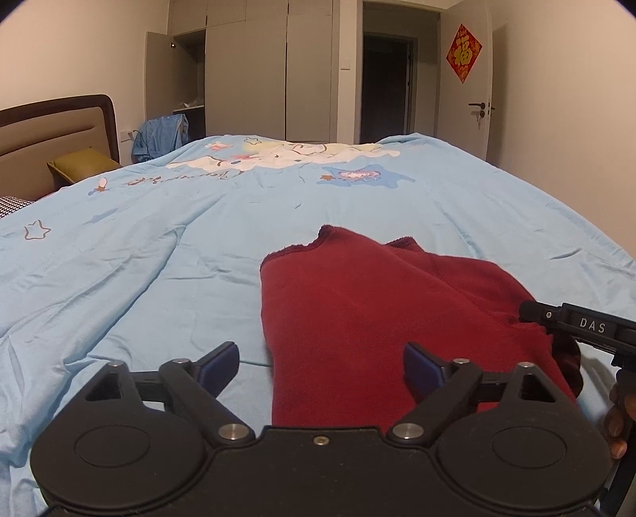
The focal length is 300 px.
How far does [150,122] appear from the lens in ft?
6.904

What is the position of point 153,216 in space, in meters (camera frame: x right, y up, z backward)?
(-0.320, 0.109, -0.493)

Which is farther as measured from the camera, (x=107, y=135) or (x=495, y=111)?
(x=495, y=111)

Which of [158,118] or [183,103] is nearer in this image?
[158,118]

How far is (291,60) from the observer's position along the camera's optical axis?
7.368 ft

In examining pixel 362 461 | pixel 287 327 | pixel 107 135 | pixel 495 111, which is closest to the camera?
pixel 362 461

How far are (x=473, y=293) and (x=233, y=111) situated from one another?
9.560ft

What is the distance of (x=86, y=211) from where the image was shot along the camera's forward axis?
0.552 m

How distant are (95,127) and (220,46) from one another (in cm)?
154.6

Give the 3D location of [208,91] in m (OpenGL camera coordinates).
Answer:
(-1.112, 1.792, -2.378)

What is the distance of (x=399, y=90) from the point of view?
3647mm

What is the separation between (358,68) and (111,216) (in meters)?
2.658

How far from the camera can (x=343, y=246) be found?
294 mm

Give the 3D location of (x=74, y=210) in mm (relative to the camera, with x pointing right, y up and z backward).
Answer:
(-643, 164, -561)

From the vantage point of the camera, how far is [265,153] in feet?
3.936

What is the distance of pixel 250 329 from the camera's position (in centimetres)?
25.6

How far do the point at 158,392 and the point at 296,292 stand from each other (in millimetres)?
166

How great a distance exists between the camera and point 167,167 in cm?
102.0

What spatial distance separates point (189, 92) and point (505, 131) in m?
3.265

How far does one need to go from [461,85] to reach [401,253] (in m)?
2.520

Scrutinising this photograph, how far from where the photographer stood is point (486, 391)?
0.084 m

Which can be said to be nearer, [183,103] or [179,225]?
[179,225]

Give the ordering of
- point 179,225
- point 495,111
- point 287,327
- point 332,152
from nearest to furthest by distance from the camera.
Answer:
point 287,327
point 179,225
point 332,152
point 495,111
